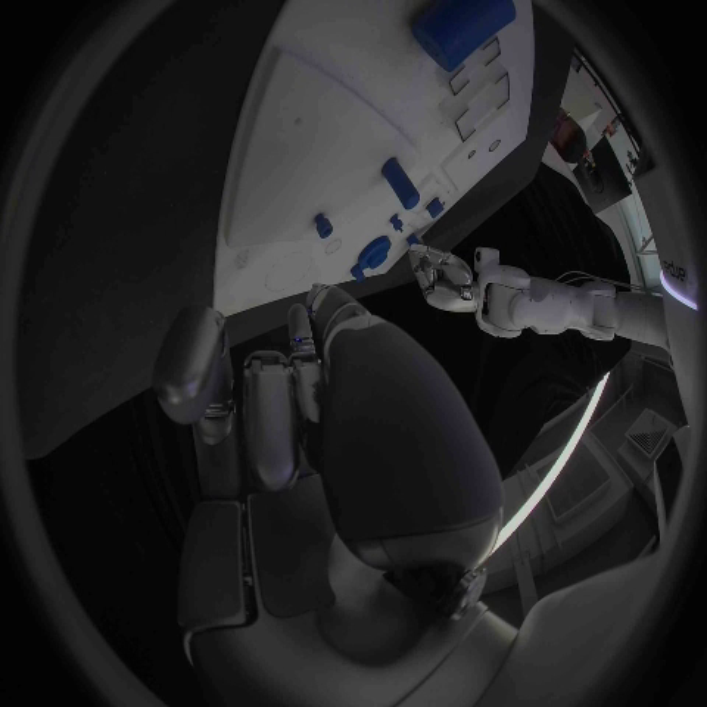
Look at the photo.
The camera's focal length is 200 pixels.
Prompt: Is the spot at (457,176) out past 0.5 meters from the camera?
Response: No

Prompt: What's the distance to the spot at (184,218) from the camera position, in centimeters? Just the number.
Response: 9

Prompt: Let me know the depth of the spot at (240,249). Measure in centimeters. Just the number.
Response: 15

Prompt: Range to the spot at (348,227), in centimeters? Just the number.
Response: 21

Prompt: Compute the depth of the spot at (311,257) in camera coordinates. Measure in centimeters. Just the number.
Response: 23

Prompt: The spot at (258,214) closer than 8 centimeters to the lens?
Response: No

